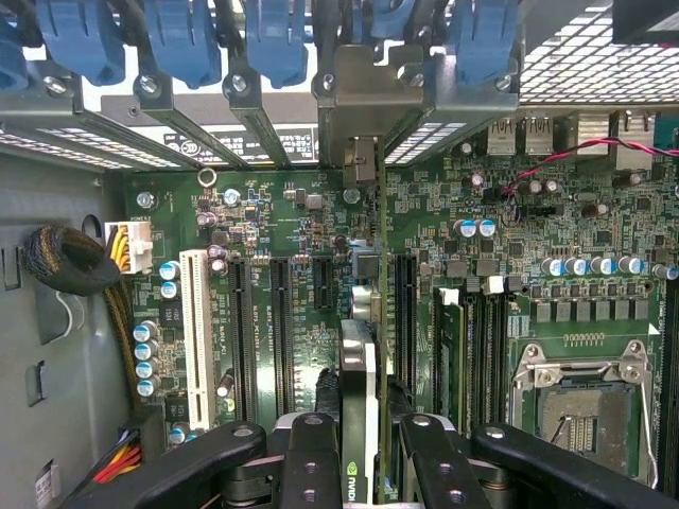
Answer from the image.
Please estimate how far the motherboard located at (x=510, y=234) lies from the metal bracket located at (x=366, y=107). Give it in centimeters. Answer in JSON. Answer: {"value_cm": 14.1}
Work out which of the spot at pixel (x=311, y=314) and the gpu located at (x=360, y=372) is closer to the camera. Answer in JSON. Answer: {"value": "gpu located at (x=360, y=372)"}
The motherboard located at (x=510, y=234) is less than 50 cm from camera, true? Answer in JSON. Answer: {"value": true}
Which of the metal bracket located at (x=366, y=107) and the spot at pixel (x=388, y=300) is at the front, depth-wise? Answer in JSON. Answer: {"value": "metal bracket located at (x=366, y=107)"}
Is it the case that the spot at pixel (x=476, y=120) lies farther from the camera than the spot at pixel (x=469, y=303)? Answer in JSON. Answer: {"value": false}
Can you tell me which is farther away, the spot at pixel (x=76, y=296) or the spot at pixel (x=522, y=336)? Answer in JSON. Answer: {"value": "spot at pixel (x=522, y=336)"}
